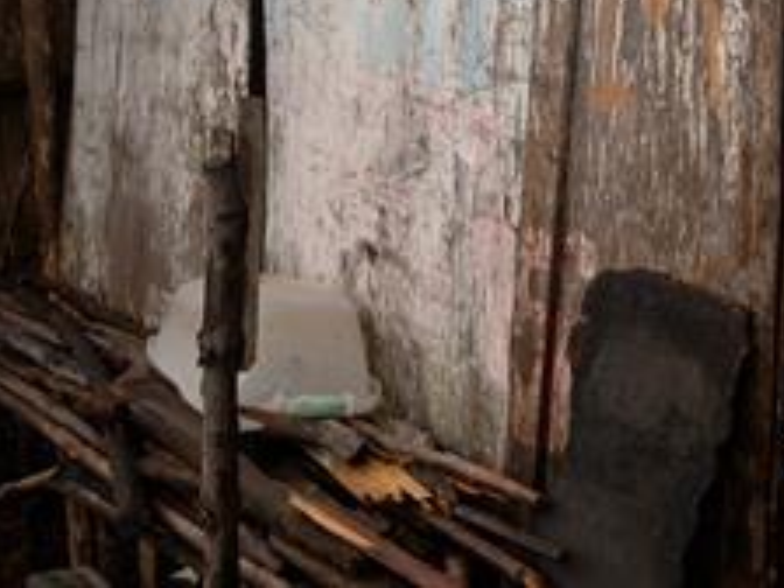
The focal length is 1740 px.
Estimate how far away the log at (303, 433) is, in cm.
467.6
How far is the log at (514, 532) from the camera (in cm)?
405.7
